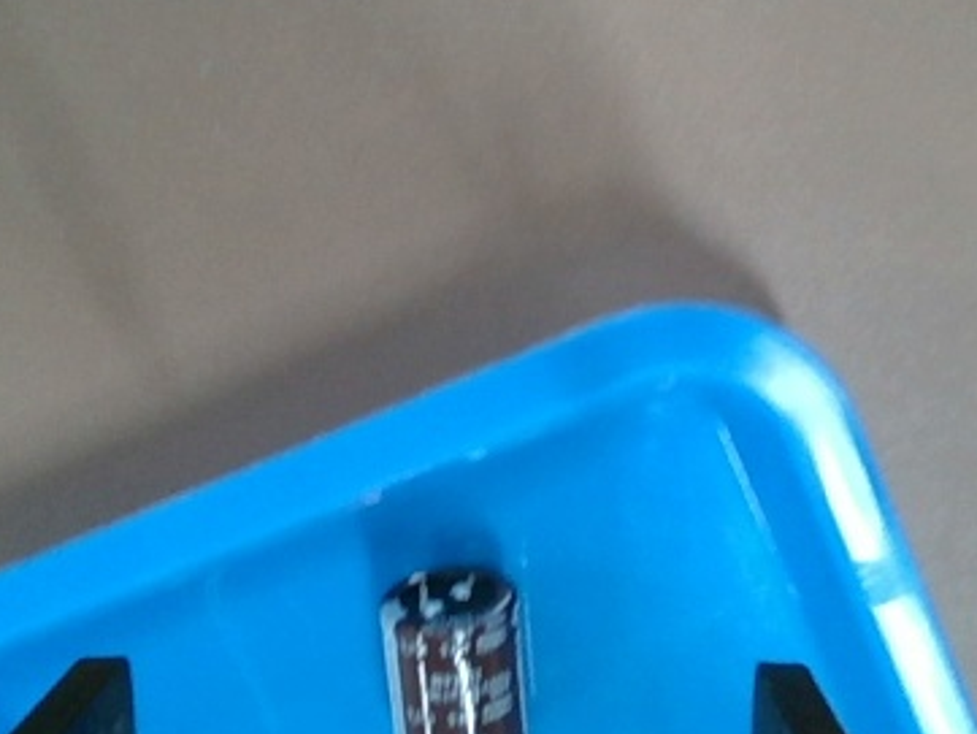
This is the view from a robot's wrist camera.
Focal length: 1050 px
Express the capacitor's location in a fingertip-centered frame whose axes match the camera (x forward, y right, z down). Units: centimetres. (5.5, 0.0, 1.5)
